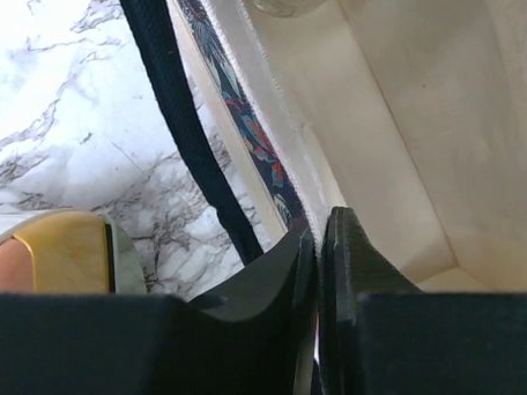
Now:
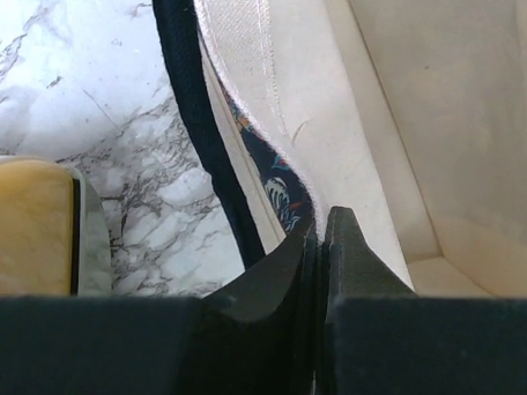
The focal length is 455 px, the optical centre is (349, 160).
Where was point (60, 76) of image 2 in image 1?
[91, 132]
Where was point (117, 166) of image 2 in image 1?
[146, 208]
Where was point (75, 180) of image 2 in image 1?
[107, 226]
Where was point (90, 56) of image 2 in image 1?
[115, 111]
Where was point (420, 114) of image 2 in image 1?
[420, 132]
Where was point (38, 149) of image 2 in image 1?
[77, 199]
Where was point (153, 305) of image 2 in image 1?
on the gripper
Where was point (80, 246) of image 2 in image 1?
[116, 283]
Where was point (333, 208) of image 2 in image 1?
on the gripper
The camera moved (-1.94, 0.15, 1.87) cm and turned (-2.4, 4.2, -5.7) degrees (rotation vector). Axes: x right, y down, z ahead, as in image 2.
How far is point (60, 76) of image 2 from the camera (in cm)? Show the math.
Match in image 1: (91, 132)
Lens distortion: small
Corrected for the turn = (91, 132) rotated by (2.4, -4.2, 5.7) degrees = (49, 83)
Disparity in x = 49 - 60 = -11 px
Pixels from centre = 49 - 349 = -300 px
Depth = (focal length * move right - pixels from centre * move ahead) / disparity = (455 * (-1.94) - (-300) * 1.87) / (-11) = (-882.7 - (-561)) / (-11) = -321.7 / (-11) = 29.2 cm
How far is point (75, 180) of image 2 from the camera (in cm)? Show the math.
Match in image 1: (107, 226)
Lens distortion: small
Corrected for the turn = (107, 226) rotated by (2.4, -4.2, 5.7) degrees = (59, 182)
Disparity in x = 59 - 75 = -16 px
Pixels from centre = 59 - 349 = -290 px
Depth = (focal length * move right - pixels from centre * move ahead) / disparity = (455 * (-1.94) - (-290) * 1.87) / (-16) = (-882.7 - (-542.3)) / (-16) = -340.4 / (-16) = 21.3 cm
